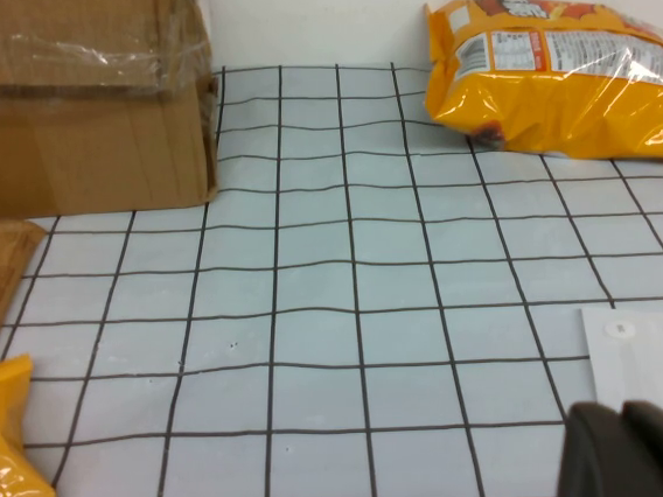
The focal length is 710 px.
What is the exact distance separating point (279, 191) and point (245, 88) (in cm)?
14.5

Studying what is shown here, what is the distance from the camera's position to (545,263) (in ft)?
1.48

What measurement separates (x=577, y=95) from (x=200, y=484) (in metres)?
0.36

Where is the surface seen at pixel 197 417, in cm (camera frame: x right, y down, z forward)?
(-6.8, 8.6, 36.0)

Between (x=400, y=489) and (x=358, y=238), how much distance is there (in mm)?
181

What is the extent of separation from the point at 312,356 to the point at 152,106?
0.18m

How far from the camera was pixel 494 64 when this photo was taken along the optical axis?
493mm

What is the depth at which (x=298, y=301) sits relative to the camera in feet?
1.39

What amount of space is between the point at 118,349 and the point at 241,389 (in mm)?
75

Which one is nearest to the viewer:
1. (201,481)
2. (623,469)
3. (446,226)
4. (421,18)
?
(623,469)

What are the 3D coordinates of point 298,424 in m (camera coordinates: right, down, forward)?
(-0.017, 0.090, 0.359)

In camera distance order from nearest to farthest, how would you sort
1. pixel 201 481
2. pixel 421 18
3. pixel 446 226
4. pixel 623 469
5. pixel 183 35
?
pixel 623 469 → pixel 201 481 → pixel 183 35 → pixel 446 226 → pixel 421 18

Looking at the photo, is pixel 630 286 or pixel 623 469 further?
pixel 630 286

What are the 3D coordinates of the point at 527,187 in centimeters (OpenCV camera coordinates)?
(14.0, -4.4, 51.1)

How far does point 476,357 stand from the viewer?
1.290ft

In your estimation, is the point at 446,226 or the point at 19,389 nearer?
the point at 19,389

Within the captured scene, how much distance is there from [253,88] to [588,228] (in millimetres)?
297

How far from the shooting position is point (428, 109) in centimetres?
51.4

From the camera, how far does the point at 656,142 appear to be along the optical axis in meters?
0.52

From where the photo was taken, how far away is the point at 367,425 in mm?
359

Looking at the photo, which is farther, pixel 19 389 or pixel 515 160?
pixel 515 160

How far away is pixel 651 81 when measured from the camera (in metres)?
0.50

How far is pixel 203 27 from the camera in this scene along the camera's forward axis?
1.395 feet
